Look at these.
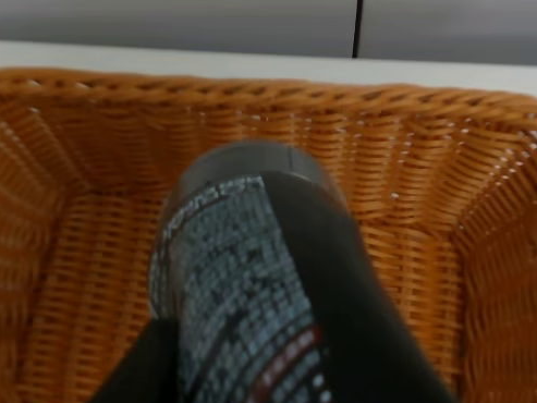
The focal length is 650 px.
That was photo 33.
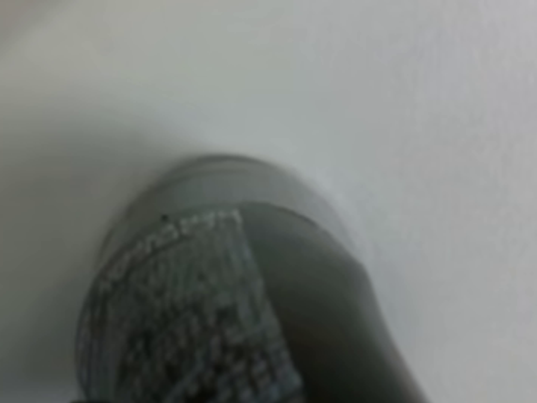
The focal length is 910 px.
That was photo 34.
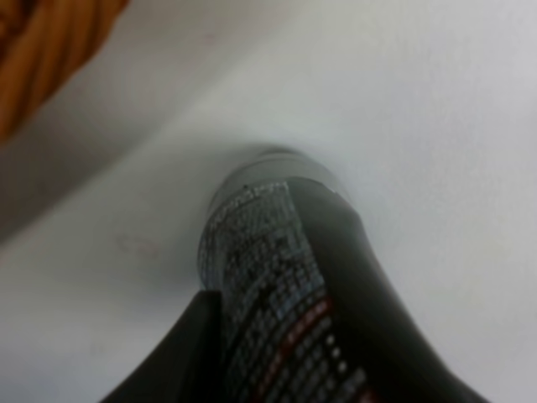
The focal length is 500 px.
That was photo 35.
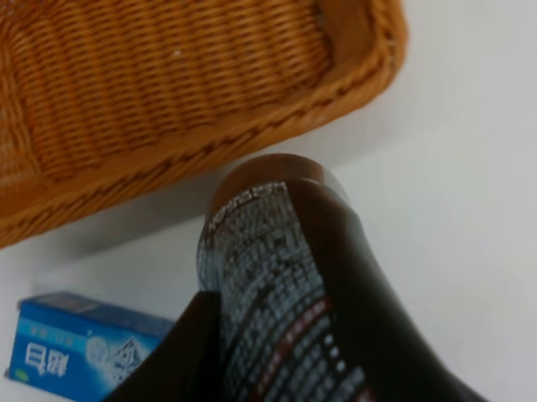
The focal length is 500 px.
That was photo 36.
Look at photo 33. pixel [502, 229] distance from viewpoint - 0.314 m
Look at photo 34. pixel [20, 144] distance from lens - 0.161 m
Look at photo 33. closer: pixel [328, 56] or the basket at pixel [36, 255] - the basket at pixel [36, 255]
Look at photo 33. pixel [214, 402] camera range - 0.074 m
